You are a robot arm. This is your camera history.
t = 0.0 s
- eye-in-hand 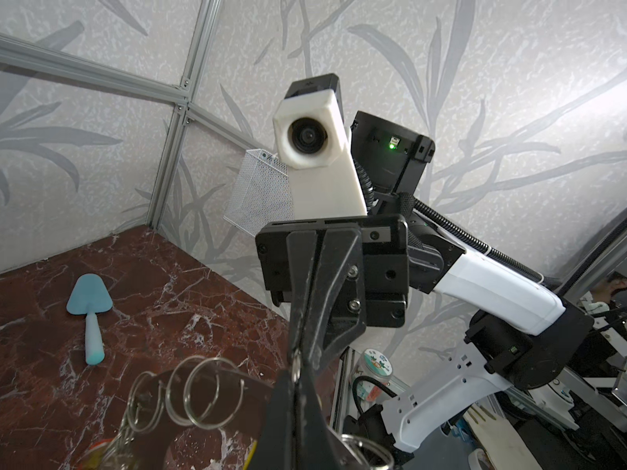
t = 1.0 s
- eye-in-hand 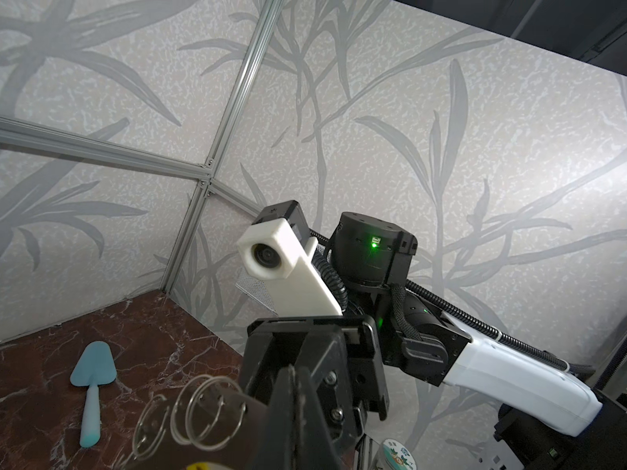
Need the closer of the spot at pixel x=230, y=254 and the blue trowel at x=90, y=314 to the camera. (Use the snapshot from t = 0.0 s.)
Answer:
the blue trowel at x=90, y=314
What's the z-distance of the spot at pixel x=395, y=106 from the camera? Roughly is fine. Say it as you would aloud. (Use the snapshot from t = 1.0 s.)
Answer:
twenty-six inches
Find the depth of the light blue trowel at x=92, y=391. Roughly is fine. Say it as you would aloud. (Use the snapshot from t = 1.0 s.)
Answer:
eighteen inches
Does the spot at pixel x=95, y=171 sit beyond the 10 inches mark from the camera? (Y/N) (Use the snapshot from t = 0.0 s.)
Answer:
Y
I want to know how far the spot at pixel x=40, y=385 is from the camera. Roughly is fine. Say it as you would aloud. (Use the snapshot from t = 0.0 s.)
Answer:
fifteen inches
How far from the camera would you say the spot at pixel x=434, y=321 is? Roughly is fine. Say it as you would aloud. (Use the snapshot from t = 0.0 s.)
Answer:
twenty-nine inches
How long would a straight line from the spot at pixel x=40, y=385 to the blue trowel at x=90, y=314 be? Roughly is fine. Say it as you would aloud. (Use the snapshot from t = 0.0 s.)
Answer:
five inches
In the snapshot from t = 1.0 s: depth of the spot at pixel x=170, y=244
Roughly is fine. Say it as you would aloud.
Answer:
thirty-one inches
